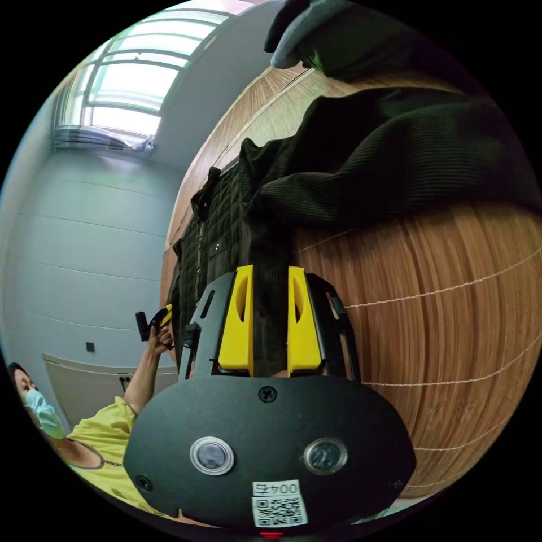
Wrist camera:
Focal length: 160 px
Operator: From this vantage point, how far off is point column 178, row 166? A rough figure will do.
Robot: 66 in
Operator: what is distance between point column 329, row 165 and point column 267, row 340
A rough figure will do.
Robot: 8 in
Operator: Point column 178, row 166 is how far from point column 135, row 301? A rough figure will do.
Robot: 74 in
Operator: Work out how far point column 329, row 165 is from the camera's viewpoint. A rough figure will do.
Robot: 5 in
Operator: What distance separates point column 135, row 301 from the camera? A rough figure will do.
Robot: 50 in
